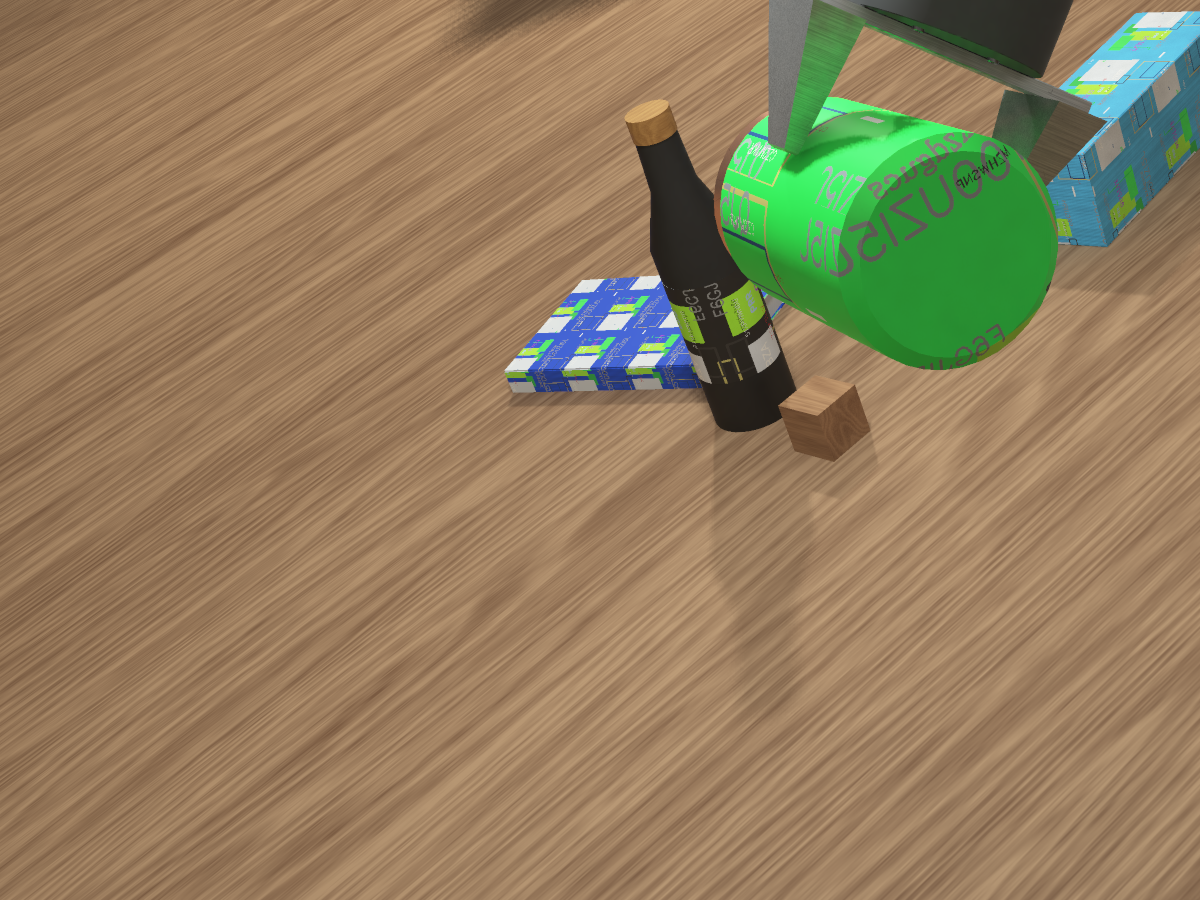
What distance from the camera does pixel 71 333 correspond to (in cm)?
206.0

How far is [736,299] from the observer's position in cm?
142.6

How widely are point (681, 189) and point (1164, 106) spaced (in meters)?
0.39

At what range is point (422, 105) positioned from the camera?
2.25 metres

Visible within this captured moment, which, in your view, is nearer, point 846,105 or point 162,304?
point 846,105

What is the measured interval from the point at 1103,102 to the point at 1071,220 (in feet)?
0.29

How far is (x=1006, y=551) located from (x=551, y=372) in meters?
0.46

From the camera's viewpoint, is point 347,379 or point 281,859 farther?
point 347,379

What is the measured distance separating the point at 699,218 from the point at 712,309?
0.06 m

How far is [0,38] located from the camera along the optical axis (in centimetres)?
311.2

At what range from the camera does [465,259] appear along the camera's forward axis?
188.2cm

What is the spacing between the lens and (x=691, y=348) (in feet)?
4.78

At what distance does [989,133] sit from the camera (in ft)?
5.67

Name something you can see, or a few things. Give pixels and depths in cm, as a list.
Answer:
- box [1138,129]: 152.2 cm
- bottle [708,283]: 141.6 cm

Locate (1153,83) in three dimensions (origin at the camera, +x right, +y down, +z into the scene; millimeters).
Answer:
(390, -258, 1529)

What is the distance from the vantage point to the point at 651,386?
5.148 feet

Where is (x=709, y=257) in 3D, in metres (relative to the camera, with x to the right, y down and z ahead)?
(0.071, -0.125, 1.408)
